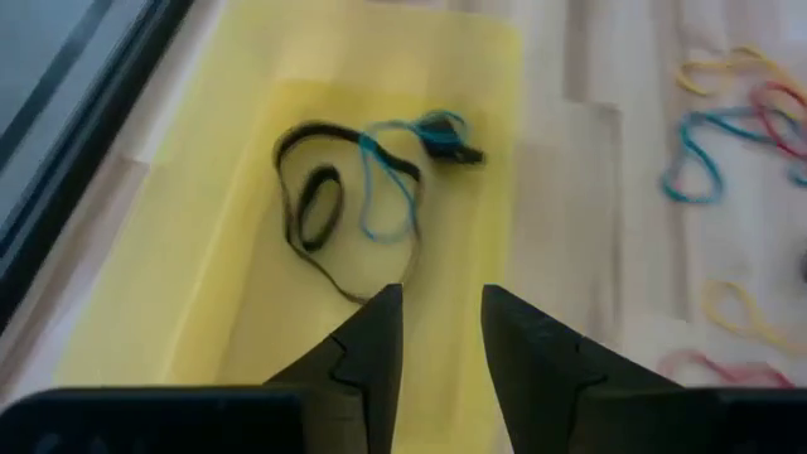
To line the gripper up with the shallow translucent yellow plastic bin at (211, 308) in its own frame, it must move 3 inches down.
The arm's lateral step to align the jaws with the shallow translucent yellow plastic bin is 5 inches left.
Along the gripper's pointing direction, the shallow translucent yellow plastic bin lies ahead of the fingertips by 5 inches.
